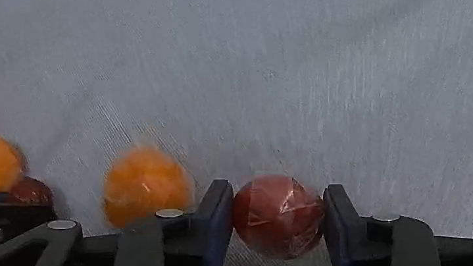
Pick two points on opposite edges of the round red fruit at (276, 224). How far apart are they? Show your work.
Real span ≈ 2.3 cm
Edge pixels: (274, 257), (281, 175)
Apparent span = √((281 - 274)² + (257 - 175)²) = 82 px
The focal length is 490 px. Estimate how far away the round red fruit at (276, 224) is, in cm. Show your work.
Distance = focal length × real span / apparent span = 490 × 2.3 / 82 = 13.7 cm
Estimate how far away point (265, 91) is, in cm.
23.5
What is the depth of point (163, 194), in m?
0.184
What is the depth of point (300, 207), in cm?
12.8
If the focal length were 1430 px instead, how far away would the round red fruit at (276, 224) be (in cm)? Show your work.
Distance = focal length × real span / apparent span = 1430 × 2.3 / 82 = 40.1 cm
